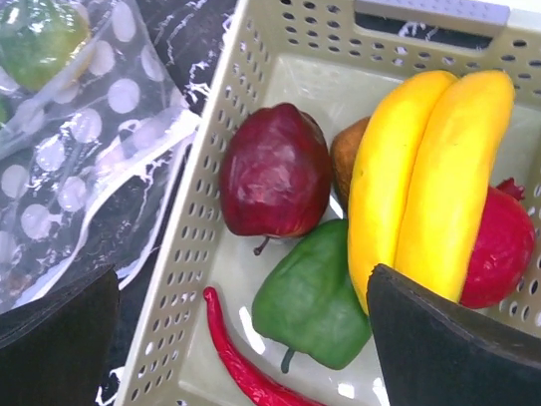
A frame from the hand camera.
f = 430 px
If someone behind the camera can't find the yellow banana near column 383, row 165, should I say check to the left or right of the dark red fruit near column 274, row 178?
right
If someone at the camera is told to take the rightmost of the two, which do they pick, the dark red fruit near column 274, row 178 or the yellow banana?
the yellow banana
